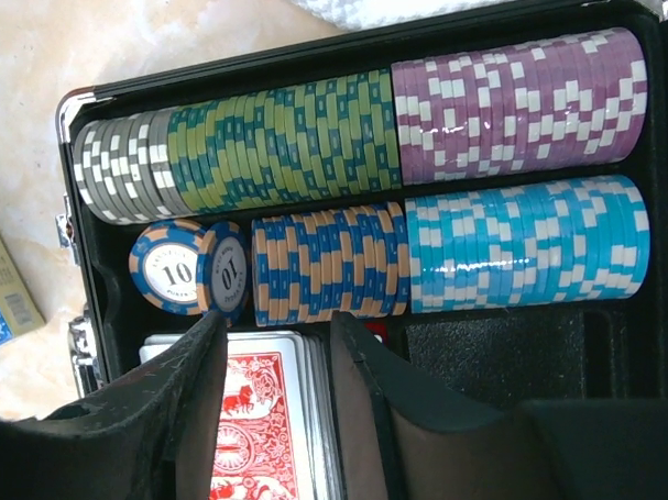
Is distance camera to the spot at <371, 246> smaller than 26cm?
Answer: yes
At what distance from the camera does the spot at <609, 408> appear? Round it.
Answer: 4cm
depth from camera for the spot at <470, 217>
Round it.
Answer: 15cm
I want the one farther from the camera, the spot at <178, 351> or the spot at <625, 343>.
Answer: the spot at <625, 343>
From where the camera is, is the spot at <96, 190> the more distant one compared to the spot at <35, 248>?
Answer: no
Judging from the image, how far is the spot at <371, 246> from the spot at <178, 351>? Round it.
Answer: 7cm
